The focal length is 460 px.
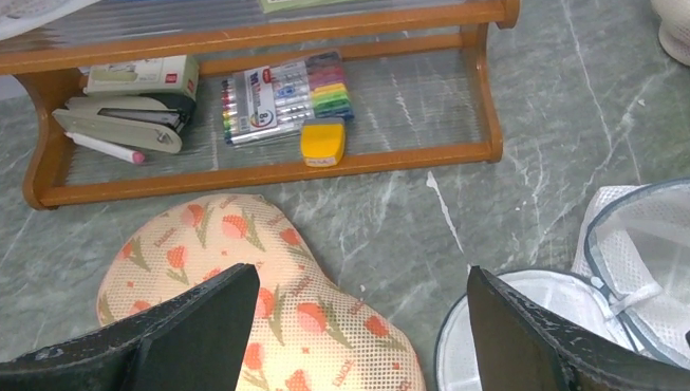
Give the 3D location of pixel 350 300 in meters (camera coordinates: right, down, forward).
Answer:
(0.005, 0.088, 0.376)

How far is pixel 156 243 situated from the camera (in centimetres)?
42.6

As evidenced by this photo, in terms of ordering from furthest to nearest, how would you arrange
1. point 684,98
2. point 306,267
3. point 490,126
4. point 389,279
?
point 684,98
point 490,126
point 389,279
point 306,267

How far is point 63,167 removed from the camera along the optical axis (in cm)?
53.6

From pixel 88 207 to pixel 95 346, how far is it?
492 mm

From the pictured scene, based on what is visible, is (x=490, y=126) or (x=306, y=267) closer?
(x=306, y=267)

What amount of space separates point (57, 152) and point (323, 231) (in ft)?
1.039

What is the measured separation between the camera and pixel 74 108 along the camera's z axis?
1.765 feet

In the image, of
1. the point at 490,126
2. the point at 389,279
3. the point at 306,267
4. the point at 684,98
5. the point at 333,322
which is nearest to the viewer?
the point at 333,322

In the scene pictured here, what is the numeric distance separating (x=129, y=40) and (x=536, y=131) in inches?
15.97

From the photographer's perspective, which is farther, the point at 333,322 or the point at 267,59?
the point at 267,59

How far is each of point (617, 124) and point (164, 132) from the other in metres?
0.492

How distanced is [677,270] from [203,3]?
1.560 feet

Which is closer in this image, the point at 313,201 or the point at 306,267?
the point at 306,267

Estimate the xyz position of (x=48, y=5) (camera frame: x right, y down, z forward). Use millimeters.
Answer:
(-263, -168, 434)

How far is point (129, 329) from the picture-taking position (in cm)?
9.2

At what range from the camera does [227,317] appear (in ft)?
0.405

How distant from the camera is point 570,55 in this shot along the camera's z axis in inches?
21.58

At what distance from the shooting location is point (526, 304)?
103mm

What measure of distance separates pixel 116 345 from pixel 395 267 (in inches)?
14.15

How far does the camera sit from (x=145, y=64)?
0.544 m

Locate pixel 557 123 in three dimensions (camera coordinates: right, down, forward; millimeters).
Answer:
(237, -81, 495)

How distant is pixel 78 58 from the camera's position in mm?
398
